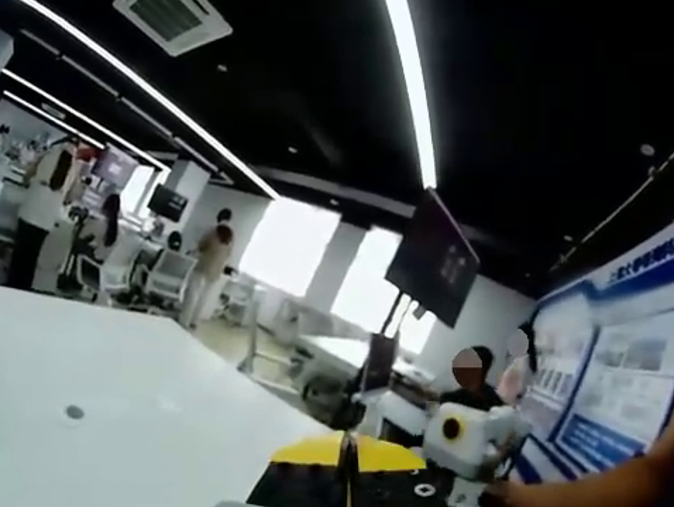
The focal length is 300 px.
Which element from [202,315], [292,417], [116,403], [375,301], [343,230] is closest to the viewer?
[116,403]

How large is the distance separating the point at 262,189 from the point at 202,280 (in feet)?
8.733

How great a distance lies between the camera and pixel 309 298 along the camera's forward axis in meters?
4.931

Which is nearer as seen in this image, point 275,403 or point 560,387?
point 275,403

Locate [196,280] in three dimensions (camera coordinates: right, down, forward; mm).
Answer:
(-1730, 284, 3392)

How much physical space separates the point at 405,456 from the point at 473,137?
2665mm

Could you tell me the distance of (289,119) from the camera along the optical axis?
126.80 inches

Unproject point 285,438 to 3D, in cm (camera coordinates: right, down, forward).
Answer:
(-14.2, 47.6, 66.6)

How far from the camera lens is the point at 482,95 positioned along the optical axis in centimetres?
173.5

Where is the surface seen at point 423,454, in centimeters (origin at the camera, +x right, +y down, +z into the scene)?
(8.7, 20.0, 24.3)

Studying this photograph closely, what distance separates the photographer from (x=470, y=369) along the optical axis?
153.5cm

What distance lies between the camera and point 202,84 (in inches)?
109.41

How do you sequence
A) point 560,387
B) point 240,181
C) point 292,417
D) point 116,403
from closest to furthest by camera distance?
point 116,403
point 292,417
point 560,387
point 240,181

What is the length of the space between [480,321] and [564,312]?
1685mm

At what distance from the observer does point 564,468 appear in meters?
1.142

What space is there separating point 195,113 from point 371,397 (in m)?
4.172

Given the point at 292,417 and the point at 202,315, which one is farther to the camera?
the point at 202,315

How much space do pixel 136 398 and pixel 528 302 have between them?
204.63 inches

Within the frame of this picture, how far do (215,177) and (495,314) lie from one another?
615.8cm

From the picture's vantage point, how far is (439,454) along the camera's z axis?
22.4 cm

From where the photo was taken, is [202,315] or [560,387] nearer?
[560,387]

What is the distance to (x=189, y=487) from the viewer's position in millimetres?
334

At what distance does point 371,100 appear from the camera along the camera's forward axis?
2432 mm
